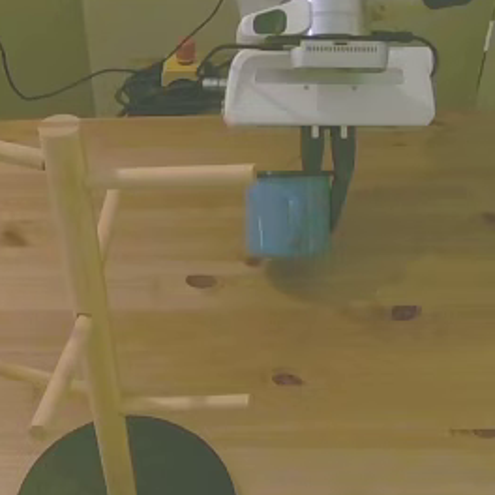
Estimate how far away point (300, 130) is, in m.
0.701
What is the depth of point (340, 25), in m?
0.671
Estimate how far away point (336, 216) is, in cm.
68.3
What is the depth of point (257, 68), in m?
0.697
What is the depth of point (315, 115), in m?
0.688
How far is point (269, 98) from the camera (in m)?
0.690
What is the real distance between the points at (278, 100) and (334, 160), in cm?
7.7
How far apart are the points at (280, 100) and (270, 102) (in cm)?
0.9
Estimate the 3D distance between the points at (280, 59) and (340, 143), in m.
0.097
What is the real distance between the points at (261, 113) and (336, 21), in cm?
10.7
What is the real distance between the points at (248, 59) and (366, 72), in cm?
11.2
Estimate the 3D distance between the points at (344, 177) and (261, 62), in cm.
13.2
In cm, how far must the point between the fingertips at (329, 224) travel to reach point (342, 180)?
4.3
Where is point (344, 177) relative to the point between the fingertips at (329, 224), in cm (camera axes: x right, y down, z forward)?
1.3, -4.4, -0.6
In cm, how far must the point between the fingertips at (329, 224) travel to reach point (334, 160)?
6.0
